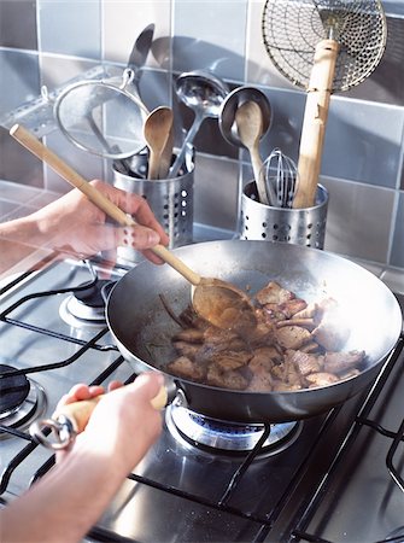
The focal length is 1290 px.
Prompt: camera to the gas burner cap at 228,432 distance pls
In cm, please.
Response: 147.6

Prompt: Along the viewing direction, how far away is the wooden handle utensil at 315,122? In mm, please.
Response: 1702

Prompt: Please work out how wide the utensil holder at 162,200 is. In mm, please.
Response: 108

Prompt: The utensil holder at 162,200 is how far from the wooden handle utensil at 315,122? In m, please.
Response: 0.238

